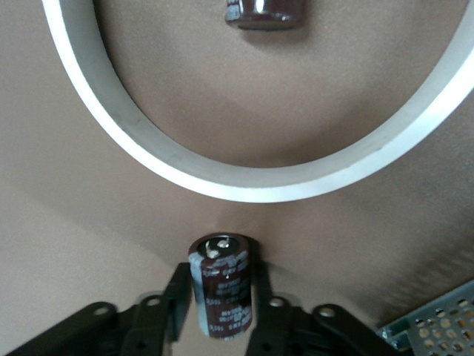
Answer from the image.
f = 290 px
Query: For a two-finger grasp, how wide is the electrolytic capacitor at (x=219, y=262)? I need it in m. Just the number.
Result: 0.028
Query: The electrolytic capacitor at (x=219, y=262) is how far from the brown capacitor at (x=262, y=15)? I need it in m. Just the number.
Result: 0.102
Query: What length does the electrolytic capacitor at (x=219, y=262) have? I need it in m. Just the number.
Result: 0.052
